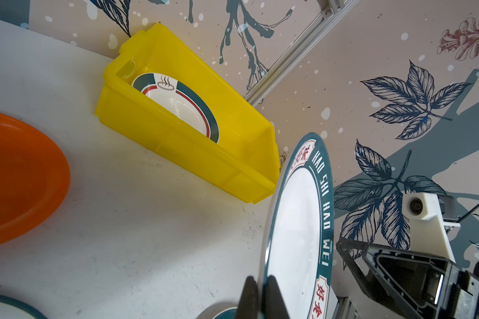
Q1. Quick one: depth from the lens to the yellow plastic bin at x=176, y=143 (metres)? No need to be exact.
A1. 0.36 metres

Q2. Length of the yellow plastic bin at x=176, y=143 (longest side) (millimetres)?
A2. 376 millimetres

